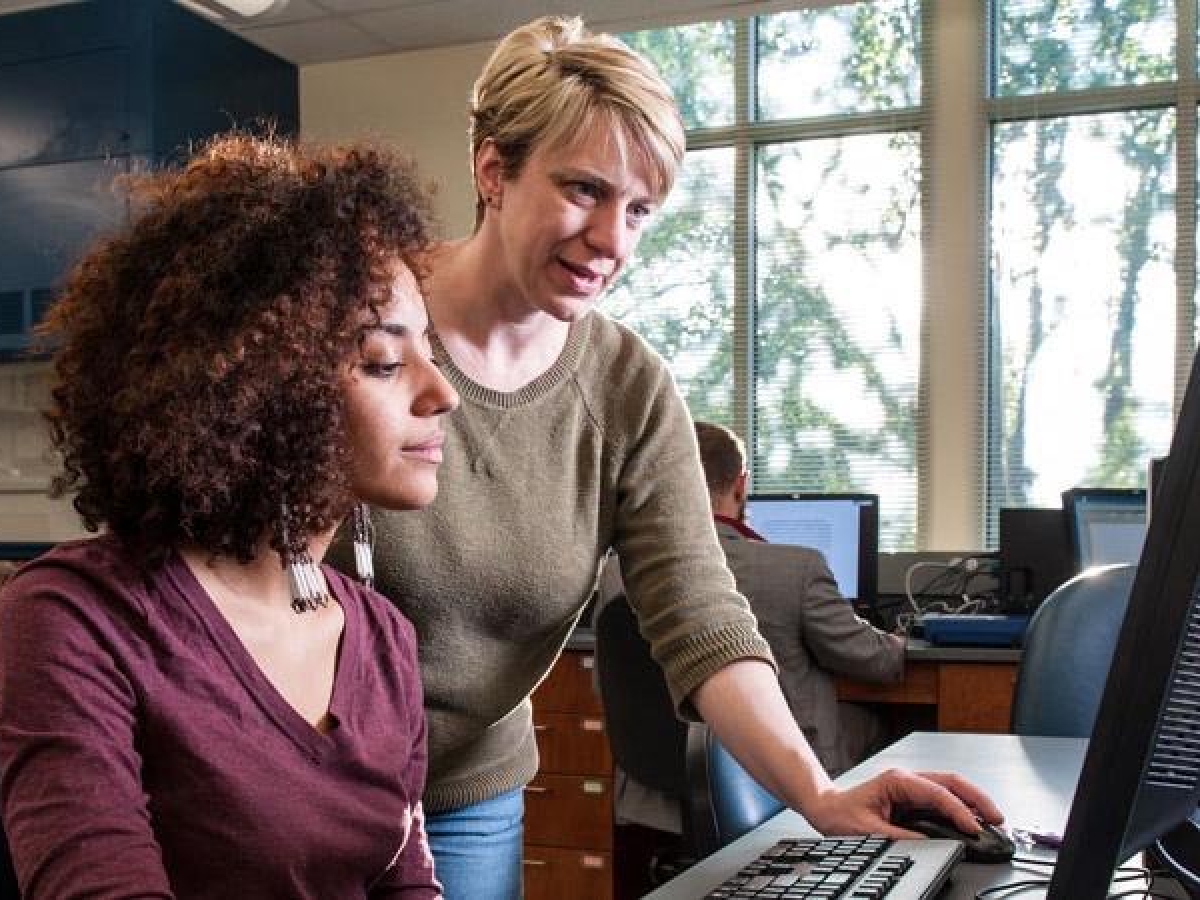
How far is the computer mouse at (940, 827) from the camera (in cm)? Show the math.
Edge pixels: (892, 820), (1016, 848)
Actual span ≈ 10.1 cm
Span in the image = √((1016 − 892)² + (848 − 820)²) = 127 px
Focal length ≈ 1400 px
Distance = focal length × actual span ÷ span in the image = 1400 × 10.1 ÷ 127 = 111.3 cm
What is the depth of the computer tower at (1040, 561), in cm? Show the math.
Edge pixels: (1028, 507), (1028, 614)
Actual span ≈ 28.3 cm
Span in the image = 614 − 507 = 107 px
Distance = focal length × actual span ÷ span in the image = 1400 × 28.3 ÷ 107 = 370.3 cm
